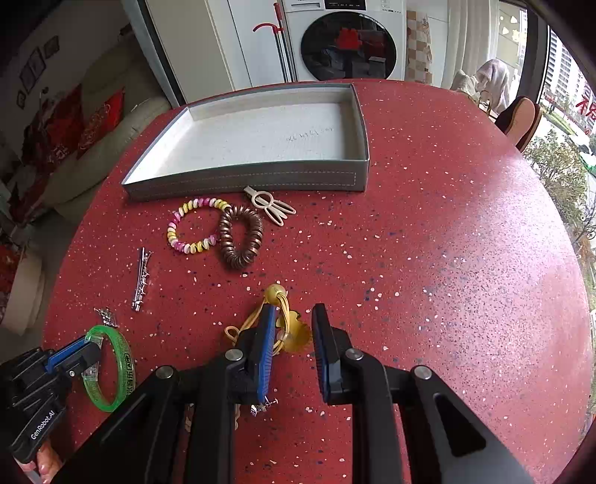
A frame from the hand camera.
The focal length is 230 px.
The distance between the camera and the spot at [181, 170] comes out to 10.4 in.
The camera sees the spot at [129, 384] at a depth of 4.6 in.
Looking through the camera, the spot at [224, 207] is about 8.1 in away.
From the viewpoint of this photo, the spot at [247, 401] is 2.5 in away.
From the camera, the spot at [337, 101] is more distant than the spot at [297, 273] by 4.9 in.
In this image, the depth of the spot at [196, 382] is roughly 2.5 in.
